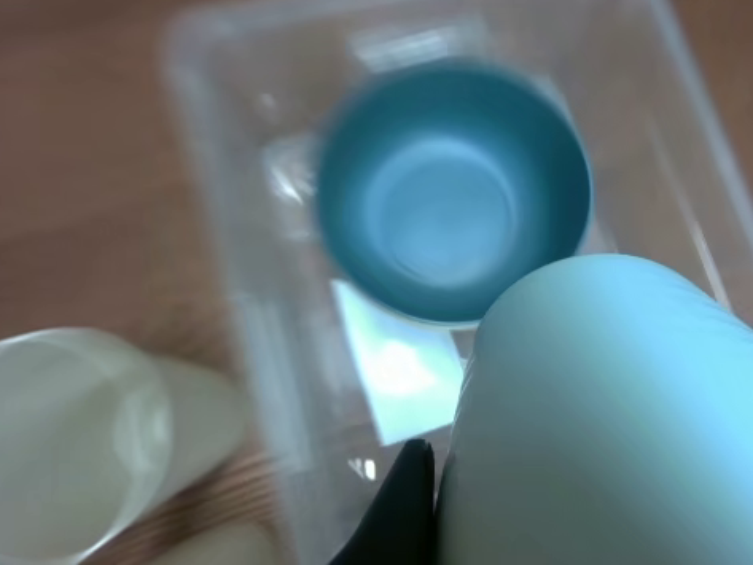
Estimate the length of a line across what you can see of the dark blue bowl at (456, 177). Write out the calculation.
True size ~ 16.5 cm
Opposite edges: (338, 261), (556, 109)
Size in the image = sqrt((556 - 338)**2 + (261 - 109)**2) = 266 px
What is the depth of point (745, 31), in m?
0.463
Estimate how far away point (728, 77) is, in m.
0.452
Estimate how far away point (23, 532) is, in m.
0.201
